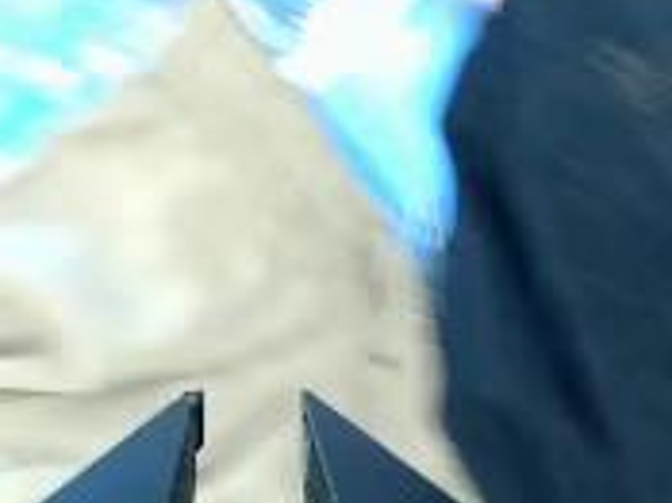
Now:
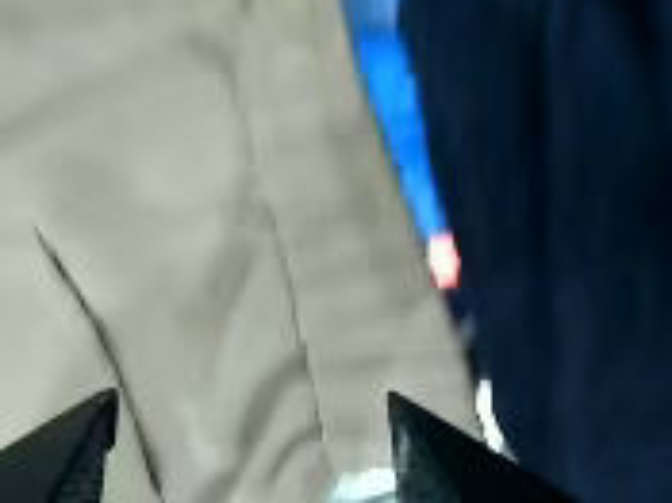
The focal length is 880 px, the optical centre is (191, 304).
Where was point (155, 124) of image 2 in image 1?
[258, 492]
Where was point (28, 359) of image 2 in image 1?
out of view
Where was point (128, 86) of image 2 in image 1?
[237, 463]
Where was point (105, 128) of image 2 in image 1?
[220, 496]
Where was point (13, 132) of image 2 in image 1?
hidden
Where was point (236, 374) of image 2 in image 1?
out of view
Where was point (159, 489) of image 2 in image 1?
out of view
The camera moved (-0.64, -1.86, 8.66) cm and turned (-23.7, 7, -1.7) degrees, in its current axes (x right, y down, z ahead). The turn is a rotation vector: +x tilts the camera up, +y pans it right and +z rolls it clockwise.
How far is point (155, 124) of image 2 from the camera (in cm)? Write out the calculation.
Same point in image 1: (258, 492)
Lens distortion: small
Corrected for the turn = (258, 492) rotated by (23.7, -7, 1.7) degrees = (149, 123)
Shift in x = 149 - 155 = -6 px, too small to triangulate
Depth by eye ≈ 28.9 cm
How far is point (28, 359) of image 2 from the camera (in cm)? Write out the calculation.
Same point in image 1: out of view, so can't triangulate
Depth by eye ≈ 32.3 cm
